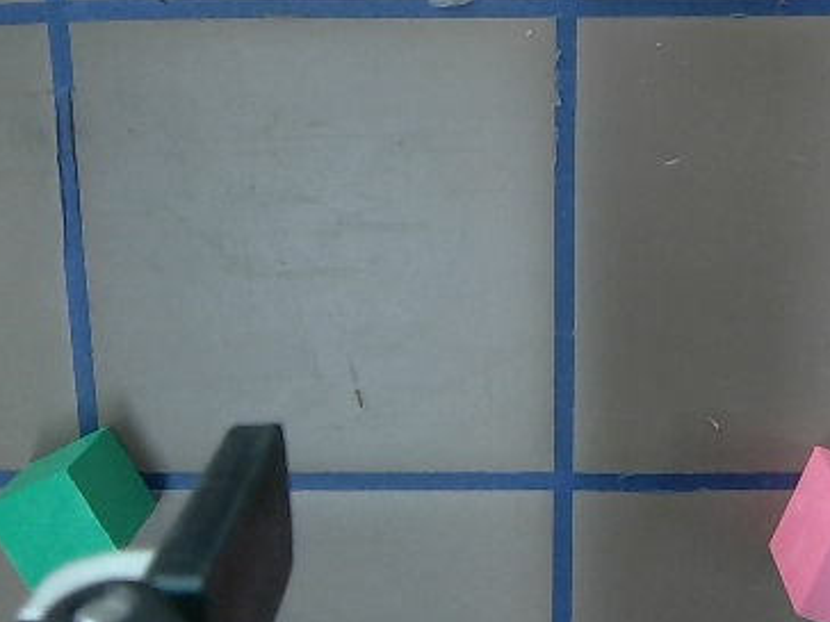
In image space, the end effector points at the green cube near 78,502 after moving down.
With the gripper as reference, the green cube near 78,502 sits to the left.
In the pointing direction, the distance still to close between the jaws and the green cube near 78,502 is 0.290 m.
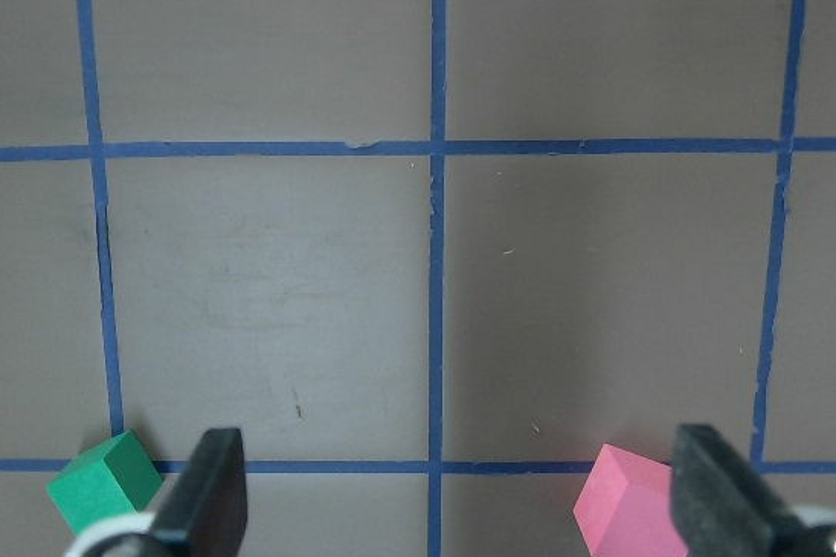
In image space, the end effector points at the pink cube near 623,515 after moving down.
With the gripper as reference, the green cube near 113,479 sits to the left.
In the pointing direction, the distance still to close between the jaws and the green cube near 113,479 is 0.290 m.
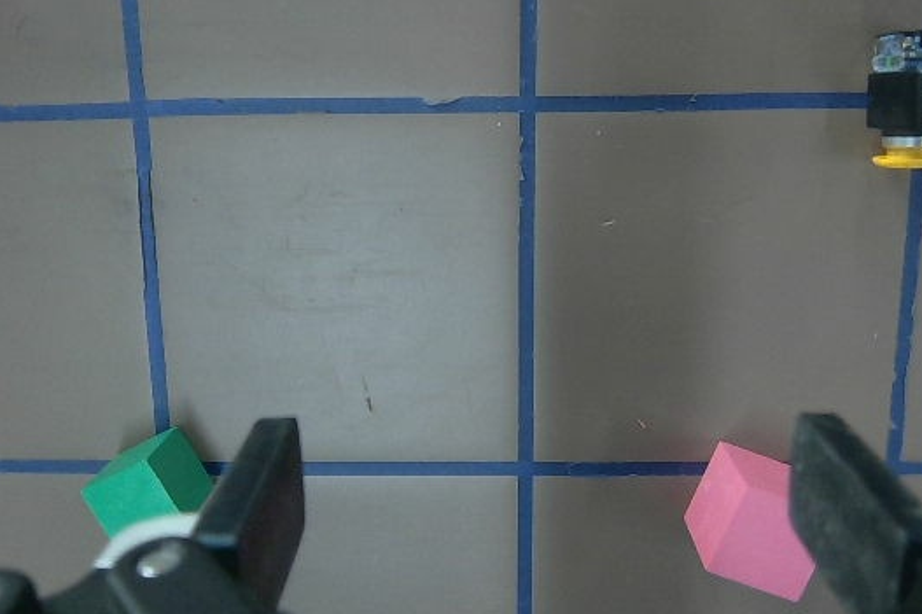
In image space, the end effector points at the green cube near 160,480 after moving down.
With the gripper as reference, the green cube near 160,480 sits to the left.
In the pointing direction, the distance still to close between the jaws and the pink cube near 739,520 is 0.281 m.
